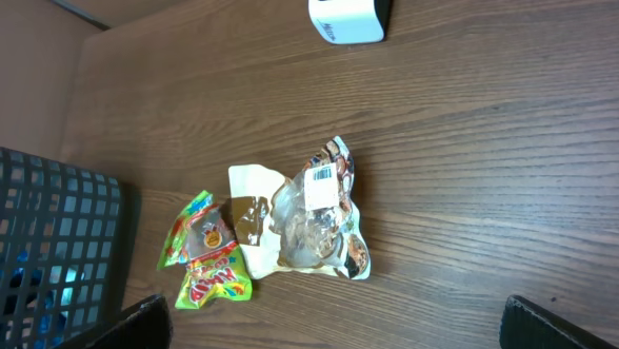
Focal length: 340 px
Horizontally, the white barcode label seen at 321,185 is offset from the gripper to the left.
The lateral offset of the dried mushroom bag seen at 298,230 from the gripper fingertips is 1.7 in left.
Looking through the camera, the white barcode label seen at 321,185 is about 15.2 in away.
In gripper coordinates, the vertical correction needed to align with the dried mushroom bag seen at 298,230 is 5.6 in down.
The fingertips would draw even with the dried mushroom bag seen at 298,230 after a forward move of 10.9 in.
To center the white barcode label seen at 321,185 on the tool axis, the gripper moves 0.6 in left and 3.4 in down.
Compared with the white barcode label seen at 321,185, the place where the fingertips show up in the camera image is lower.
